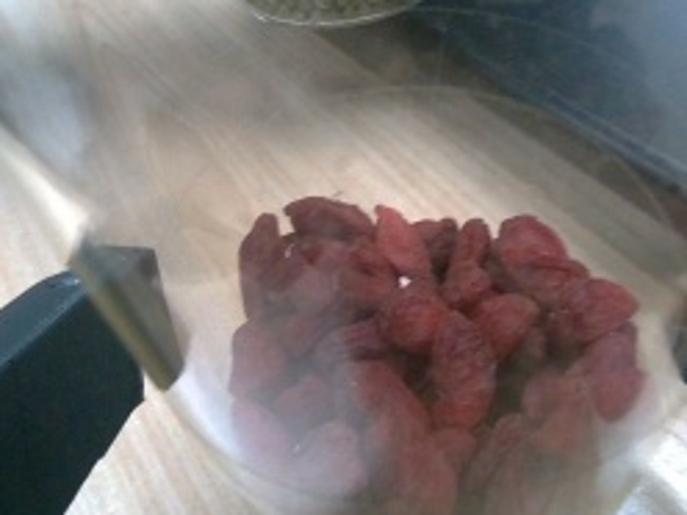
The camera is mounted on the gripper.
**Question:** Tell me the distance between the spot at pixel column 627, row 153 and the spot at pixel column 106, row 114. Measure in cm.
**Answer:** 16.4 centimeters

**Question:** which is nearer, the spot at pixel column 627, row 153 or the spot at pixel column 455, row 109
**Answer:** the spot at pixel column 627, row 153

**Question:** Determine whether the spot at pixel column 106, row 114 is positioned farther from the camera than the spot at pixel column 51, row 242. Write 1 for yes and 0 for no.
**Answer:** 1

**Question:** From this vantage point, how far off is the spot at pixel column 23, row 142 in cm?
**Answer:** 20.4 centimeters

